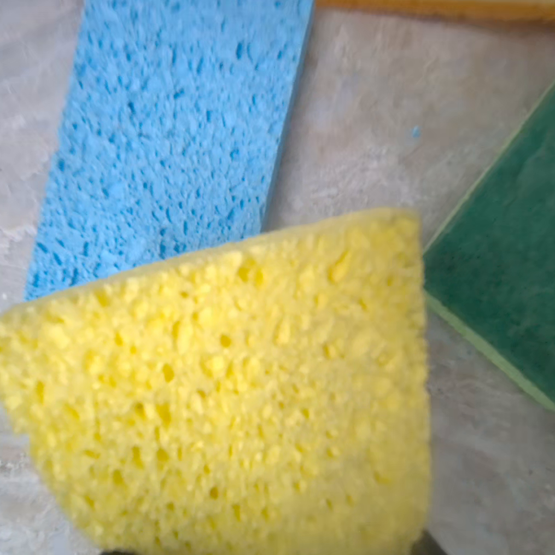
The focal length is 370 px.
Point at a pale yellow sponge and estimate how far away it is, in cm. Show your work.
Pixel: (210, 386)
Edges: (31, 447), (429, 423)
Span in the image = √((429 − 31)² + (447 − 423)²) = 399 px
Real span ≈ 7.2 cm
Depth = focal length × real span ÷ span in the image = 370 × 7.2 ÷ 399 = 6.7 cm
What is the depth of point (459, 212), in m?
0.12
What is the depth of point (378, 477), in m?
0.07
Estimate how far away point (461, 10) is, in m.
0.12
